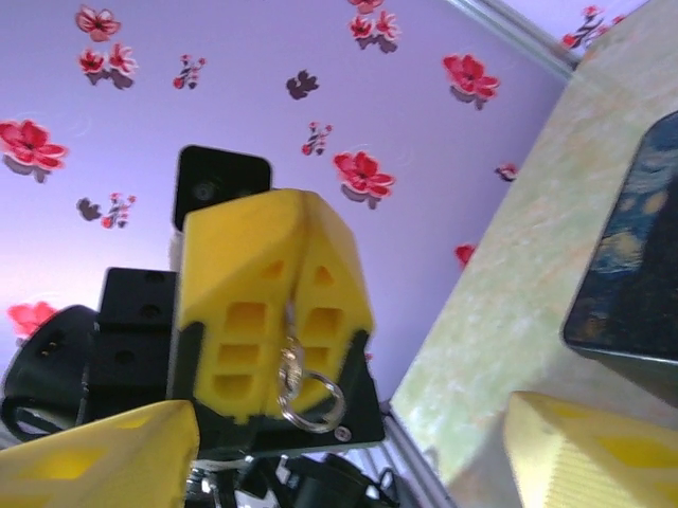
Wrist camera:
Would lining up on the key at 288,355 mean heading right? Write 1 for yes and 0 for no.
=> 0
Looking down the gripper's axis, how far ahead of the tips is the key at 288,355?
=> approximately 1.4 cm
